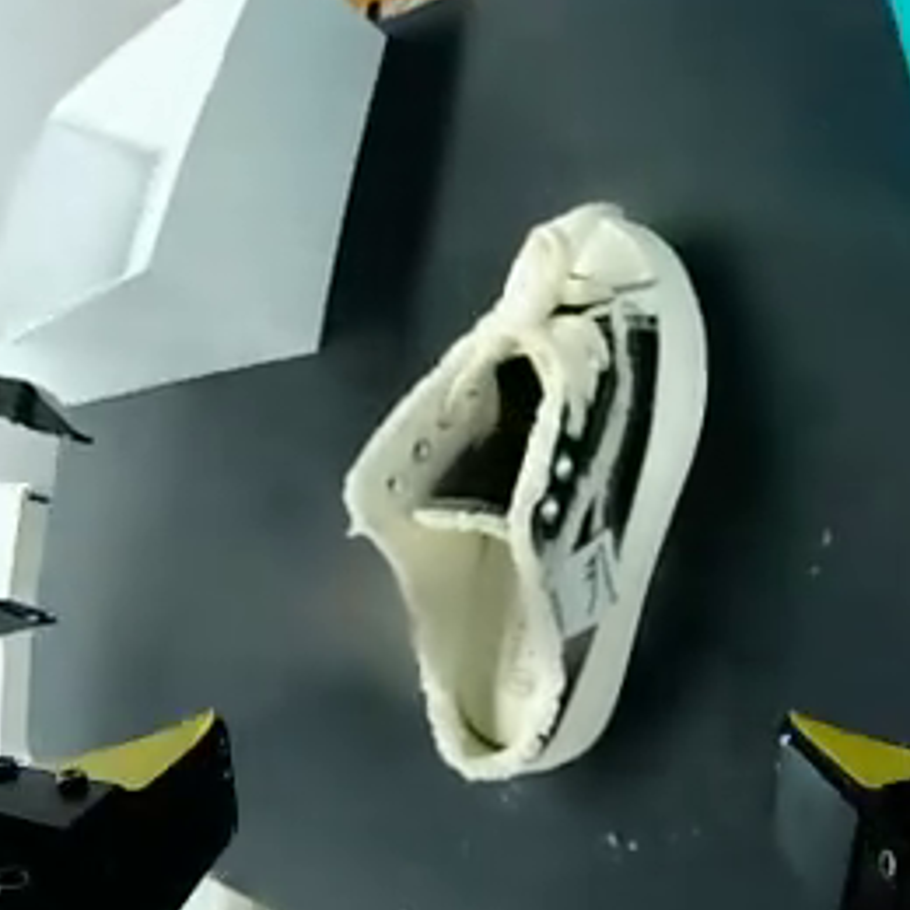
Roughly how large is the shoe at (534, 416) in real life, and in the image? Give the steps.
True size ≈ 25.4 cm
Endpoints: (434, 741), (601, 203)
Size in the image = √((601 − 434)² + (741 − 203)²) = 563 px
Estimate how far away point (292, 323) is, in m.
0.461
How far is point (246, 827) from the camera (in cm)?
42.4
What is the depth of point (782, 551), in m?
0.300
